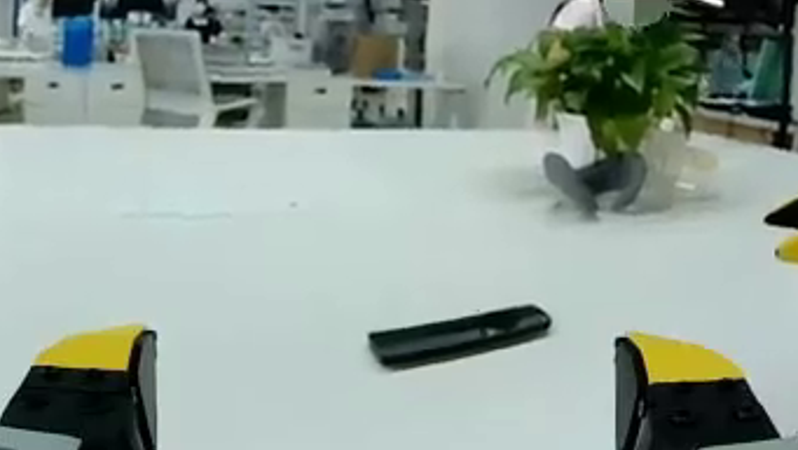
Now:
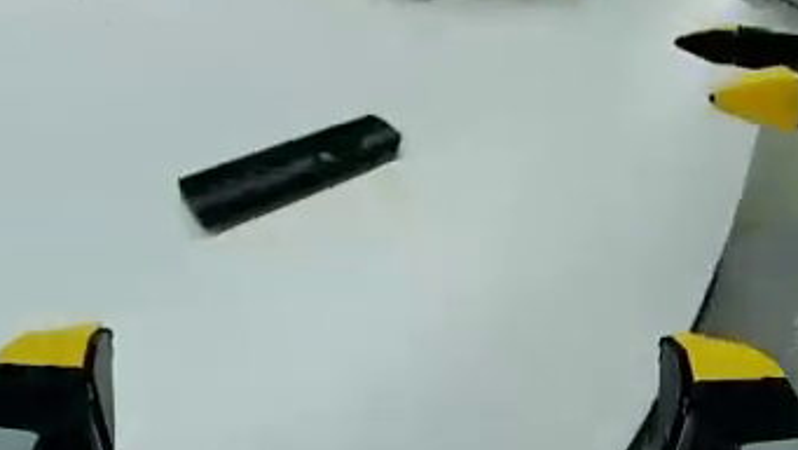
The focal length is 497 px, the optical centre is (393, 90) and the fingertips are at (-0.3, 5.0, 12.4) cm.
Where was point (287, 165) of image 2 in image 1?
[457, 333]
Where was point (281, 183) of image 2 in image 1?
[450, 346]
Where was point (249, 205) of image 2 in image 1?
[424, 356]
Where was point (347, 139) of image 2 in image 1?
[508, 319]
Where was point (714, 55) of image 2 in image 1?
out of view
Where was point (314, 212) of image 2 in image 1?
[475, 370]
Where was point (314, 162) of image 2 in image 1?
[480, 333]
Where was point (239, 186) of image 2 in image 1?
[416, 344]
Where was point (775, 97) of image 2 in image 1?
out of view
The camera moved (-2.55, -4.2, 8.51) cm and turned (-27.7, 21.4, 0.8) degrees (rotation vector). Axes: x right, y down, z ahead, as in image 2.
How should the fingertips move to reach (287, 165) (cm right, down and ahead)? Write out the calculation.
In image 1: (457, 333)
Lens distortion: too large to triangulate
Estimated depth: about 29.6 cm
Right of the camera: about -6.5 cm
Down from the camera: about 4.6 cm
From the fingertips = (right, down, depth) - fingertips = (-6.5, 4.6, 29.6) - (-0.3, 5.0, 12.4) = (-6.2, -0.4, 17.2) cm
Is that point where the fingertips would close? no
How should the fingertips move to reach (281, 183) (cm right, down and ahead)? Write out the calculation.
In image 1: (450, 346)
Lens distortion: too large to triangulate
Estimated depth: about 28.3 cm
Right of the camera: about -6.6 cm
Down from the camera: about 5.5 cm
From the fingertips = (right, down, depth) - fingertips = (-6.6, 5.5, 28.3) - (-0.3, 5.0, 12.4) = (-6.3, 0.5, 15.9) cm
Is that point where the fingertips would close? no
